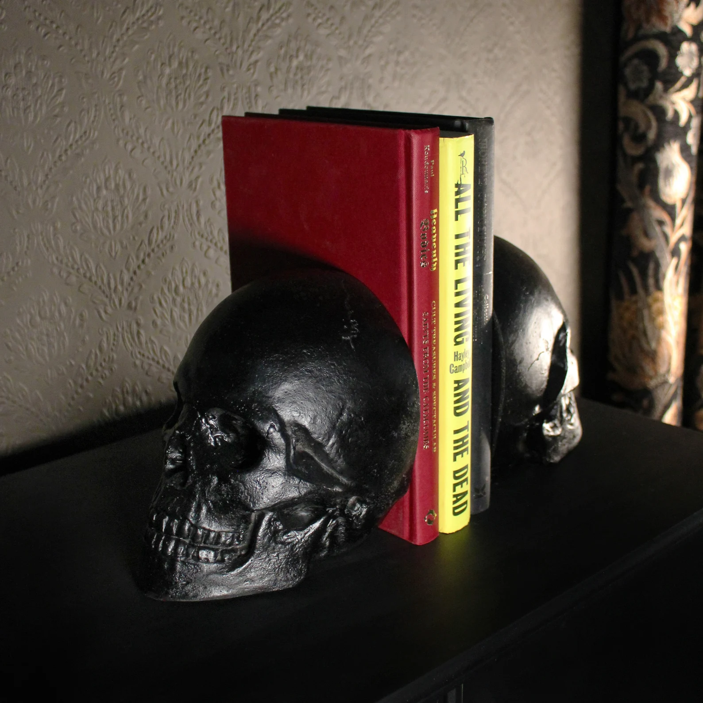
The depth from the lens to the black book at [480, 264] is 0.783 m.
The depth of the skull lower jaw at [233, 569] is 0.724 m.
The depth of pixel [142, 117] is 0.938 m.
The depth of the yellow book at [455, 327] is 0.773 m.
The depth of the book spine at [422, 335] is 0.760 m.
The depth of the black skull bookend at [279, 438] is 0.703 m.
